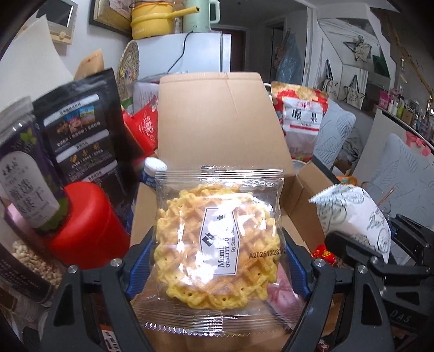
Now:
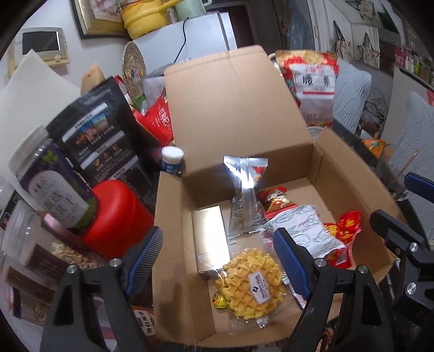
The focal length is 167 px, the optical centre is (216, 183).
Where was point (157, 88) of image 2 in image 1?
[147, 95]
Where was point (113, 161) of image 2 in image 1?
[91, 161]
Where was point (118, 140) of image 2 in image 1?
[100, 139]
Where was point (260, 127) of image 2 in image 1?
[247, 153]
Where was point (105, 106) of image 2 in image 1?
[97, 98]
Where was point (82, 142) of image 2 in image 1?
[63, 132]
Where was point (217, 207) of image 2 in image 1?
hidden
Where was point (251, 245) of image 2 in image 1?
hidden
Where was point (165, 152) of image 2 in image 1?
[148, 162]
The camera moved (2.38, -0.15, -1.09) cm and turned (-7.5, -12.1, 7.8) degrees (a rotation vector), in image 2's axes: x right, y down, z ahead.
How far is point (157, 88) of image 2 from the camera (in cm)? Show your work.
Same point in image 1: (147, 95)
Lens distortion: too large to triangulate
Depth ≈ 37.3 cm
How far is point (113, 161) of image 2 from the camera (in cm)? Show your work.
Same point in image 1: (91, 161)
Lens distortion: too large to triangulate
Depth ≈ 22.2 cm
